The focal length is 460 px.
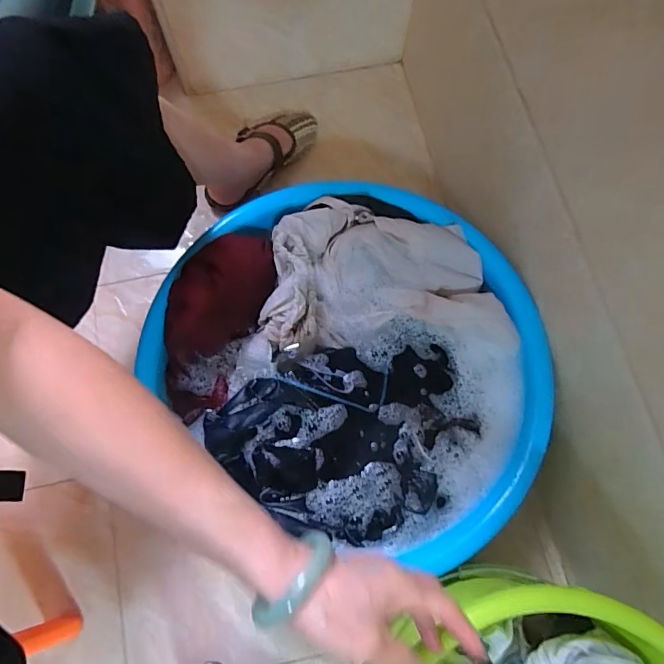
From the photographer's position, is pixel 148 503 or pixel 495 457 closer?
pixel 148 503

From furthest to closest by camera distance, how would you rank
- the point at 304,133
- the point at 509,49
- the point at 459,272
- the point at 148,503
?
the point at 304,133 > the point at 459,272 > the point at 509,49 > the point at 148,503

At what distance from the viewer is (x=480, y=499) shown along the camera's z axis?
536mm

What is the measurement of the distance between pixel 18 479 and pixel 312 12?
0.79 m

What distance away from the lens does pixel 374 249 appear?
596 mm

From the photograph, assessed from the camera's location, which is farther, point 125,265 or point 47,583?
point 125,265

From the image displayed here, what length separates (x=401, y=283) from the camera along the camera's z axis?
0.61 meters

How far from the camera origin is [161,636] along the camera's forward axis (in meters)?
0.62

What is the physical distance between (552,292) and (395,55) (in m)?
0.63

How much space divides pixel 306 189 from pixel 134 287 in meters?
0.34

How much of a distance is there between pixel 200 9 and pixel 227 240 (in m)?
0.42

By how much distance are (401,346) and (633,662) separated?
1.231 feet

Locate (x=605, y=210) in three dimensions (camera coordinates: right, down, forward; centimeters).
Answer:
(26.0, -11.5, 43.7)

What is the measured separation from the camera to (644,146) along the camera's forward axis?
0.39m

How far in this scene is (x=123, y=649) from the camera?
0.62m

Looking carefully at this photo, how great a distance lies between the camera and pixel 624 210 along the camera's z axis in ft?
1.38

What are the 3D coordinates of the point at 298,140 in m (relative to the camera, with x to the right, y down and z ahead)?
(-0.059, -0.338, 0.811)

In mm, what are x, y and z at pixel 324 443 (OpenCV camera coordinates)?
(-9, 136, 559)

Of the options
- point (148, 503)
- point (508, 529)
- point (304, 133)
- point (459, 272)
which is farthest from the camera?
point (304, 133)

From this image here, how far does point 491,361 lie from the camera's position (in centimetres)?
58.5

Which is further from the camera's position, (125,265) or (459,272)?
(125,265)

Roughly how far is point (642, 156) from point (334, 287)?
35.3 cm

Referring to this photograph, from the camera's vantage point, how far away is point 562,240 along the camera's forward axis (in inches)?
19.55
